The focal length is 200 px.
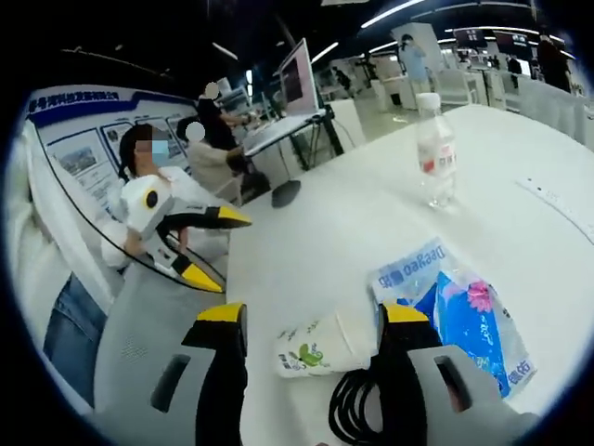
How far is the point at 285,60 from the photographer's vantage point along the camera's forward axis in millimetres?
564

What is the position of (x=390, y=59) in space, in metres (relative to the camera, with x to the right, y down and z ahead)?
(1.785, -3.422, 2.962)

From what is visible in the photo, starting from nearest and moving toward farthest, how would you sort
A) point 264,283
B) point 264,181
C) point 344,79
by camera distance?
point 264,283
point 264,181
point 344,79

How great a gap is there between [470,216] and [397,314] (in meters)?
0.248

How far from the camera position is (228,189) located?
1423mm

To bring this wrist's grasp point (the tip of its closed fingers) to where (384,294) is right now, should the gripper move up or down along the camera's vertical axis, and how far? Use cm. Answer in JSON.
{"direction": "down", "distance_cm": 2.6}

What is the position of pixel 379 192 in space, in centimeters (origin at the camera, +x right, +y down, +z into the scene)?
(13.7, -4.7, 36.0)

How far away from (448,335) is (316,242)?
0.249 metres

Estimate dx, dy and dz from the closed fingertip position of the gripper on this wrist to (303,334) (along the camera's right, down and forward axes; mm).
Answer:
(-16, 44, 18)

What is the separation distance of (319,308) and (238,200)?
1.409m

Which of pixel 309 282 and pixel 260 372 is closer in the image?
pixel 260 372

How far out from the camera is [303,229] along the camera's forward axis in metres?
0.371

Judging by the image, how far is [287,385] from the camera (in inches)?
6.17

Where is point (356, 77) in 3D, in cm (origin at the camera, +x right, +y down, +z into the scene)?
(122.2, -350.6, 391.3)

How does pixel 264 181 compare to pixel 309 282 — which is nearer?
pixel 309 282

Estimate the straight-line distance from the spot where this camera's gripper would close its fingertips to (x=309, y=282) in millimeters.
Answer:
144

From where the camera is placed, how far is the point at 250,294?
29.0 cm

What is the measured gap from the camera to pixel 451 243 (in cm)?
21.0

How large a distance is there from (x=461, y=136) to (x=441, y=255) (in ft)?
1.492

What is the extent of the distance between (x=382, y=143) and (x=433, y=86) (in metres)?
3.336

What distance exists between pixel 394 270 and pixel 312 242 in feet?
0.527

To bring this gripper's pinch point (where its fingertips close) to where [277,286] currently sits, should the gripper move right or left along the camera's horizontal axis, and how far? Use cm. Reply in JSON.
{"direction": "left", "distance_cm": 5.8}

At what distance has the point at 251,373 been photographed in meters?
0.178

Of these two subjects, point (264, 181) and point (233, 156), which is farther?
point (264, 181)

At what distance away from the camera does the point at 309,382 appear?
153mm

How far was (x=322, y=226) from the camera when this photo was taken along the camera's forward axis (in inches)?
13.89

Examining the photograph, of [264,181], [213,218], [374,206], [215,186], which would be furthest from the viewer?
[264,181]
